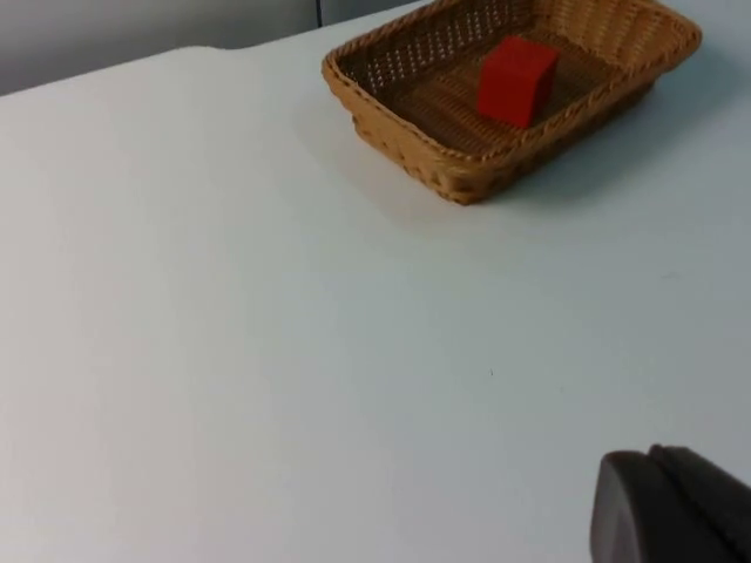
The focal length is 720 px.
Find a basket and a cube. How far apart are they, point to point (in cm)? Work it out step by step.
Basket: pixel (423, 158), depth ≈ 54.4 cm
Cube: pixel (516, 81), depth ≈ 59.2 cm
Offset across the image ≈ 10.7 cm
Depth offset = 59.2 - 54.4 = 4.8 cm
Distance = sqrt(offset across the image^2 + depth offset^2) = sqrt(10.7^2 + 4.8^2) = 11.7 cm
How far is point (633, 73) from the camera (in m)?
0.578
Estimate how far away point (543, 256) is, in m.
0.543
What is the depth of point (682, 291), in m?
0.518
